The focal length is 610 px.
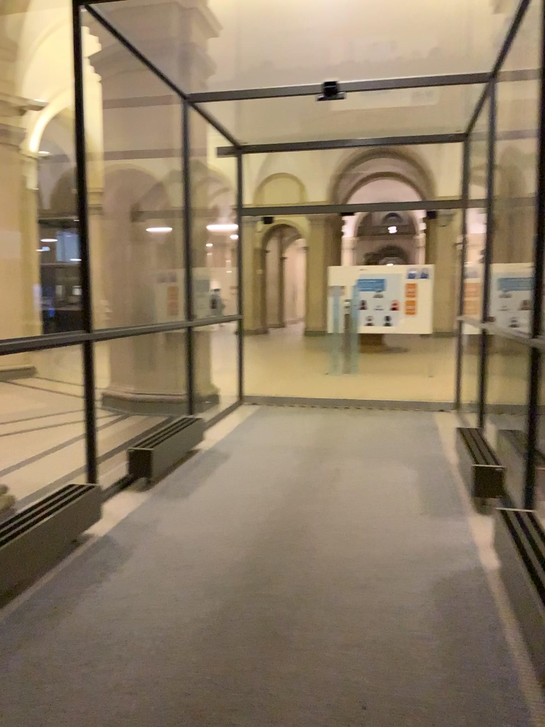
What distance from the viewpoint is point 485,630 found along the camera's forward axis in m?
2.49

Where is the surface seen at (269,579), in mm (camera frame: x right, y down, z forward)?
(-8, 1087, 2943)

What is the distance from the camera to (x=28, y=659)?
90.4 inches

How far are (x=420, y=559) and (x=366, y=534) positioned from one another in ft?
1.36

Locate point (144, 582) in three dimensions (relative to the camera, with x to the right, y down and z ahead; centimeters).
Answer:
(-61, 109, 292)

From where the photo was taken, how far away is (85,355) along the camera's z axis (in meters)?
3.82

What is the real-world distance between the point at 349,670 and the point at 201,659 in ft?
1.83

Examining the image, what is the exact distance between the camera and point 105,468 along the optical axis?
4637 millimetres

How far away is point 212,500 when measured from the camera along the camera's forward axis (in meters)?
4.11

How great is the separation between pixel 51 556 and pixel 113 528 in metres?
0.56

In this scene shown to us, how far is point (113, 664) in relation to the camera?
7.46 ft

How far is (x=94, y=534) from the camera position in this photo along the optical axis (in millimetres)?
3496

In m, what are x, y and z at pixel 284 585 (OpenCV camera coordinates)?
(0.06, 1.09, 2.88)

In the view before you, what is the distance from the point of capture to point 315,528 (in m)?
3.59

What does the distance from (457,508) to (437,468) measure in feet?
2.75

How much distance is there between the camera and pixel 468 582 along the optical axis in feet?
9.50
